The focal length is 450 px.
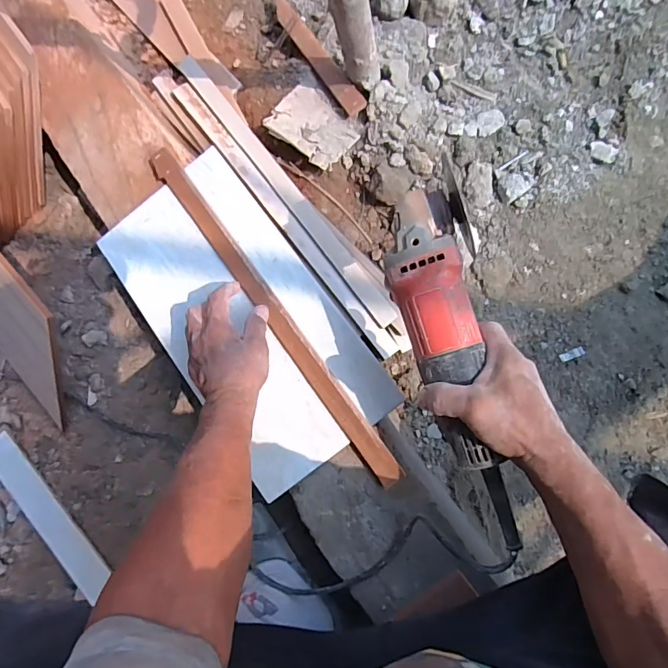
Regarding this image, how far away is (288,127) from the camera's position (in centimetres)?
61.0

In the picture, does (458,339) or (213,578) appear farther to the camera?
(458,339)

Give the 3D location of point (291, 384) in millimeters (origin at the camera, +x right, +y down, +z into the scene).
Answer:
(-49, 59, 523)

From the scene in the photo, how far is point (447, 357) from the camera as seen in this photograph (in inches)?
14.84

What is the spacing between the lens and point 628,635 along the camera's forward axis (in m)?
0.289

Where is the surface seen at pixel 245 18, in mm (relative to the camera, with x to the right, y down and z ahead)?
(-143, -505, 722)

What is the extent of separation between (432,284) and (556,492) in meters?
0.180

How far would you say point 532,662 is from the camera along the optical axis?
1.135 ft

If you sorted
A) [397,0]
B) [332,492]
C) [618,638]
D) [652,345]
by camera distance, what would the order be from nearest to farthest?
[618,638]
[332,492]
[652,345]
[397,0]

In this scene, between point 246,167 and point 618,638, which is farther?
point 246,167

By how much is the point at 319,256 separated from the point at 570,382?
367mm

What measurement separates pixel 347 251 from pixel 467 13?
406mm

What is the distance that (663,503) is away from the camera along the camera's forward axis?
0.347 metres

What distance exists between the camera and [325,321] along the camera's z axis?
0.521m

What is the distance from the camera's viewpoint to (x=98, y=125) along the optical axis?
2.009 feet

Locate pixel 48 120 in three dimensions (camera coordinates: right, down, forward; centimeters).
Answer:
(-40.1, -30.0, 63.2)

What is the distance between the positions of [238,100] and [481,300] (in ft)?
1.514

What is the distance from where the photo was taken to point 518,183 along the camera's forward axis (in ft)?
1.962

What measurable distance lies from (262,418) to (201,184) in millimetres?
301

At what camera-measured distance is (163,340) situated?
0.556 m

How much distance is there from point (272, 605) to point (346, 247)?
0.437 m

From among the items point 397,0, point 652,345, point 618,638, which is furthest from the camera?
point 397,0

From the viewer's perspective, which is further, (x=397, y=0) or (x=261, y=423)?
(x=397, y=0)
